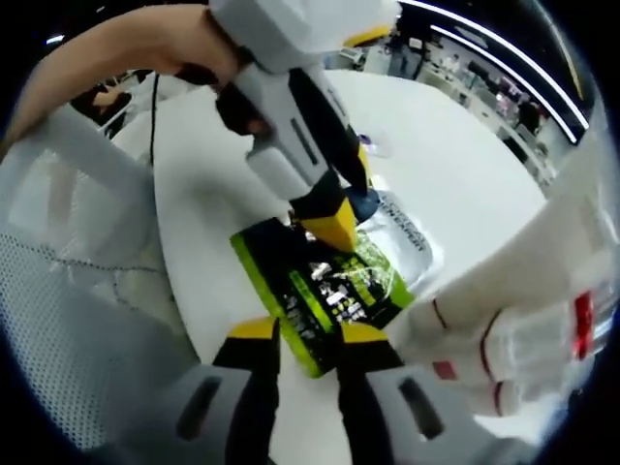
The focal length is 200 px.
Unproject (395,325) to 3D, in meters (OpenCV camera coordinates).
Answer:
(0.063, 0.068, 0.128)

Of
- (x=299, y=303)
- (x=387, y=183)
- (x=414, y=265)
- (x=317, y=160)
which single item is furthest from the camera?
(x=387, y=183)

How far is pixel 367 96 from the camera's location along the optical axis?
0.35 m

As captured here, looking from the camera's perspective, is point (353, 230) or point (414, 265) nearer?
point (353, 230)

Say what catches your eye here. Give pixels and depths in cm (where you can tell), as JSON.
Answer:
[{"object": "pack", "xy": [329, 282], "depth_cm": 13.6}, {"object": "mesh chair", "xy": [87, 291]}]

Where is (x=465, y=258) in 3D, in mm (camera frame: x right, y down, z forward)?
(166, 28, 167)

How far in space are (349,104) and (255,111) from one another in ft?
1.01

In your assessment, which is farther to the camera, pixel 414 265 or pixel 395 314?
pixel 414 265

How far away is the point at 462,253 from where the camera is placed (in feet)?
0.56

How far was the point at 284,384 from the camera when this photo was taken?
0.10 meters

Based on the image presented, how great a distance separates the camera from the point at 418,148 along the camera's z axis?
0.857 ft

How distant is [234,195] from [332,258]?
0.10 metres

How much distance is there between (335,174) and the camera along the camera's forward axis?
0.363 ft

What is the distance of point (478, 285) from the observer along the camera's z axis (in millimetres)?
75

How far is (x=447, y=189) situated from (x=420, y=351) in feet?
0.71

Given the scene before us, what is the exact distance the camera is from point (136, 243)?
0.456 feet

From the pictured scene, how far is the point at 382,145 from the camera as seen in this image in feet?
0.80

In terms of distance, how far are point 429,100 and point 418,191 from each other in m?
0.53
